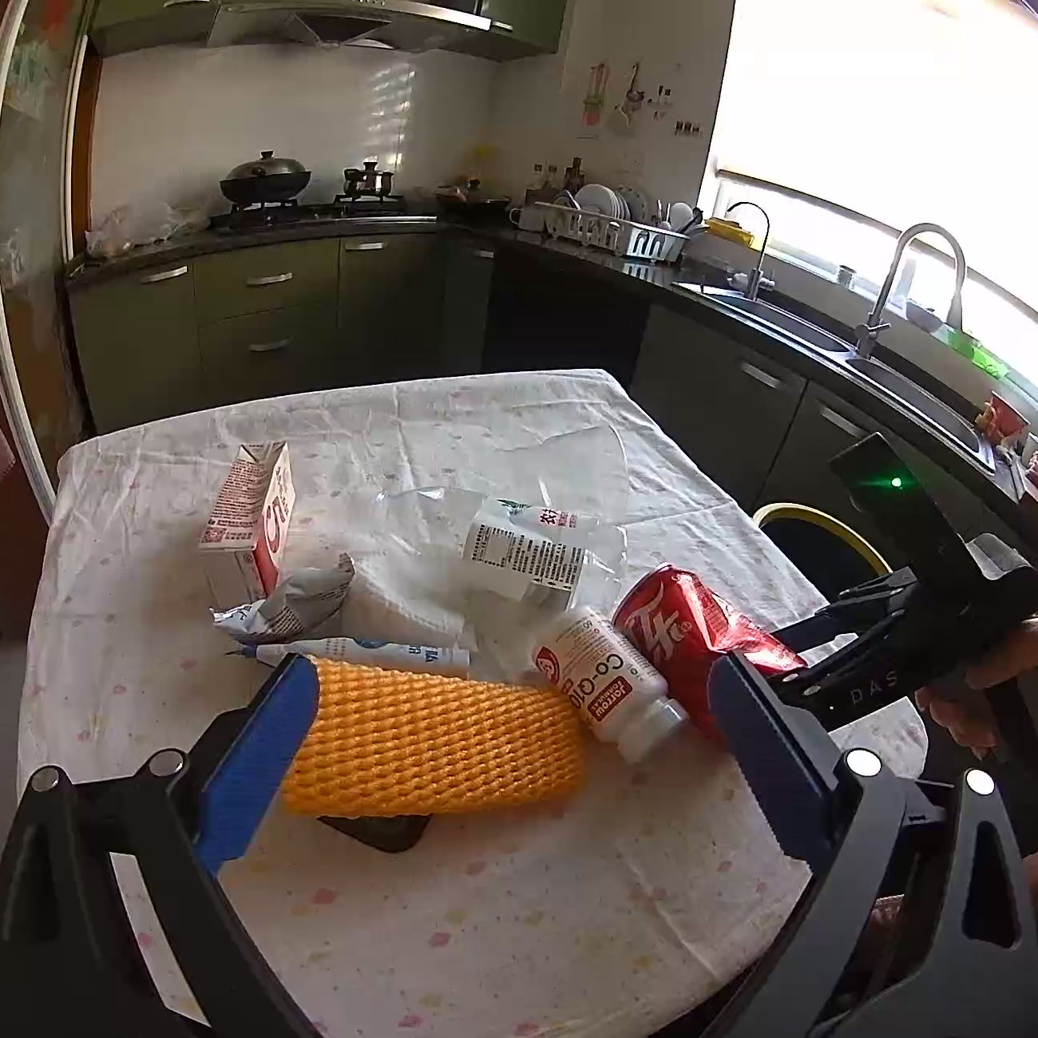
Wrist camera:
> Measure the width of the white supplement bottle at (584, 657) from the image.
Close to 4.1 centimeters.
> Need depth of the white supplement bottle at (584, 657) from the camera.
About 23.3 centimeters from the camera.
